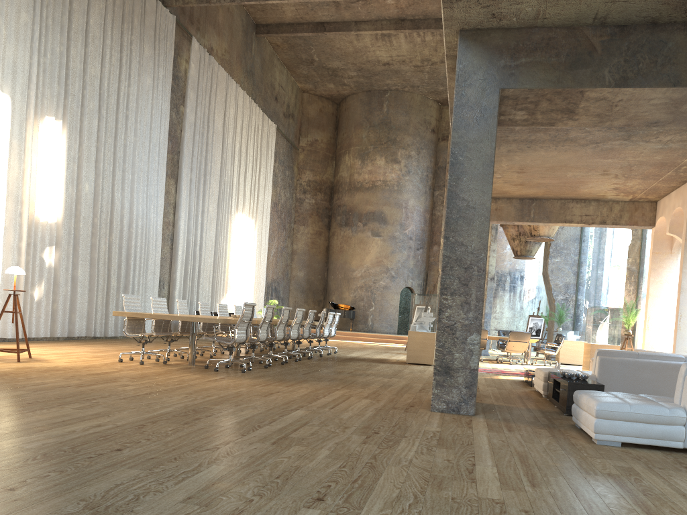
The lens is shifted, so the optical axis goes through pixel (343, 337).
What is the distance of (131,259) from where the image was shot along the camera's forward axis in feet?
47.7

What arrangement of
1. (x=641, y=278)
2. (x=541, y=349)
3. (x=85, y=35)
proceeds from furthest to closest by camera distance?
(x=641, y=278) → (x=541, y=349) → (x=85, y=35)

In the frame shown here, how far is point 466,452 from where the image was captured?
414 cm

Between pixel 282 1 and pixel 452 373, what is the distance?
1284cm

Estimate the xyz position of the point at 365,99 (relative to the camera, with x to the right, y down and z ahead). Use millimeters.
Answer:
(1017, -11089, 27503)

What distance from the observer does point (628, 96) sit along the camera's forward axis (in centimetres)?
580

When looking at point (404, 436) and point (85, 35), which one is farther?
point (85, 35)

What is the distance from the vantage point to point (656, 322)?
12701 mm

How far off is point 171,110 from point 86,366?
1086cm

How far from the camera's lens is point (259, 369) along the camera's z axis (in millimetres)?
9159

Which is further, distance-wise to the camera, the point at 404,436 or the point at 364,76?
the point at 364,76

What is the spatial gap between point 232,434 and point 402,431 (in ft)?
4.60

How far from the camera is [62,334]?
12407 mm

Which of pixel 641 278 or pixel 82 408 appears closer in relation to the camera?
pixel 82 408

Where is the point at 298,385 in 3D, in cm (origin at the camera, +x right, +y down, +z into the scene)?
(-57, 61, 749)

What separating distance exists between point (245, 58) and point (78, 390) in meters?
18.7

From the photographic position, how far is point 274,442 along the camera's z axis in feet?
13.2

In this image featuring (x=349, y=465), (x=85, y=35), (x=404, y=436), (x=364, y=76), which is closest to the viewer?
(x=349, y=465)

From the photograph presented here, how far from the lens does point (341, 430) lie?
4661 millimetres

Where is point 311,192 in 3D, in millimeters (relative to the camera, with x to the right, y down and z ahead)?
(-1548, -7049, 28636)

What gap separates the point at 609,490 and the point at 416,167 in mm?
25786

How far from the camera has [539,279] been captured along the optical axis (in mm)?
26818

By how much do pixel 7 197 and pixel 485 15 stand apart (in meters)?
9.02
